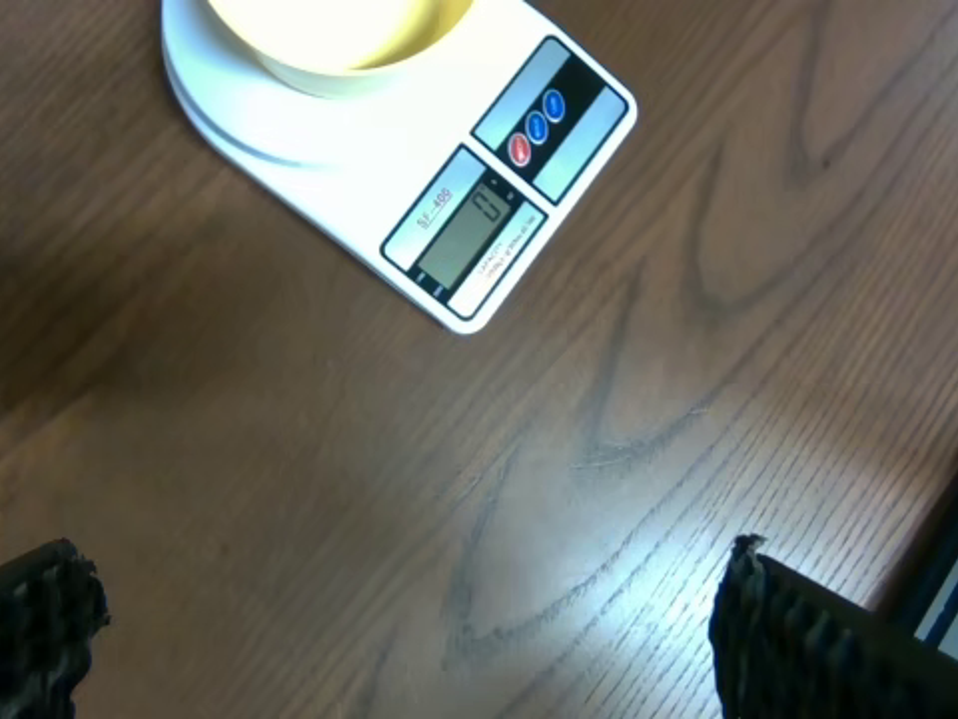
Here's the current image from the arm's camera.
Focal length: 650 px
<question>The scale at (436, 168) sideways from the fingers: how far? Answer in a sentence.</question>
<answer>The off-center distance of the scale from the gripper centerline is 1.1 centimeters to the right.</answer>
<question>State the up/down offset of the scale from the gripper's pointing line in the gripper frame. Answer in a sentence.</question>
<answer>For the arm to point straight at the scale, its up/down shift in the gripper's own frame is 1.8 centimeters up.</answer>
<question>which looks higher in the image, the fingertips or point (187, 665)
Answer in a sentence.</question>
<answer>The fingertips are higher in the image.</answer>
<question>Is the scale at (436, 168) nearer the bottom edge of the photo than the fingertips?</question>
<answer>No.</answer>
